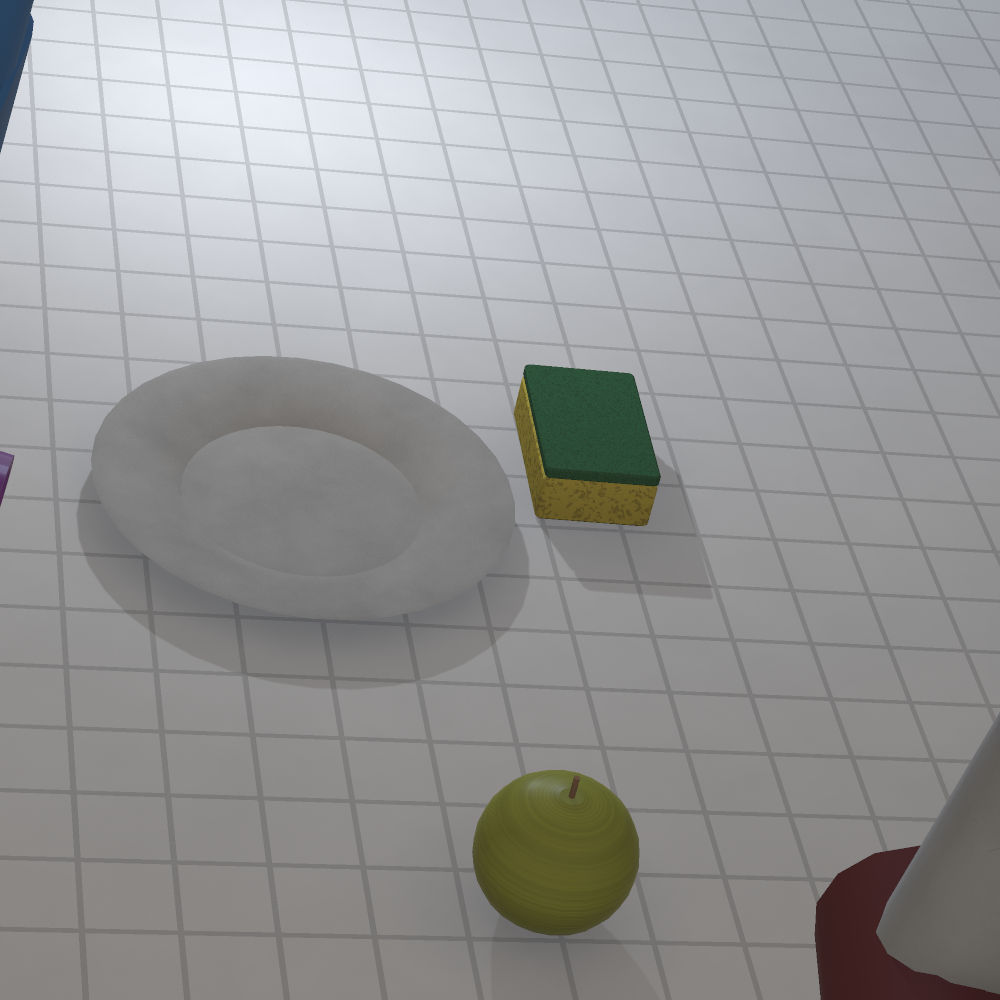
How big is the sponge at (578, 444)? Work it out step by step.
True size ≈ 6.8 cm
Opposite edges: (519, 440), (653, 450)
Size in the image = √((653 − 519)² + (450 − 440)²) = 134 px
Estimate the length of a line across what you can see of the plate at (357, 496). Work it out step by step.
True size ≈ 19.7 cm
Opposite edges: (92, 452), (514, 523)
Size in the image = √((514 − 92)² + (523 − 452)²) = 428 px
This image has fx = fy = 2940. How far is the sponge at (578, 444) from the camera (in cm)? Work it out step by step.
Distance = focal length × true size ÷ size in the image = 2940 × 6.8 ÷ 134 = 149.2 cm
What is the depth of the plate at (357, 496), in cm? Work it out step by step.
Distance = focal length × true size ÷ size in the image = 2940 × 19.7 ÷ 428 = 135.3 cm
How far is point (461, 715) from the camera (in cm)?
127.2
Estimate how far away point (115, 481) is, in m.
1.33
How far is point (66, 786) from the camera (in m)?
1.19
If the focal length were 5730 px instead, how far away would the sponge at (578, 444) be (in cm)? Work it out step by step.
Distance = focal length × true size ÷ size in the image = 5730 × 6.8 ÷ 134 = 290.8 cm
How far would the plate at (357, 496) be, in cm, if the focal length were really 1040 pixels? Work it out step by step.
Distance = focal length × true size ÷ size in the image = 1040 × 19.7 ÷ 428 = 47.9 cm
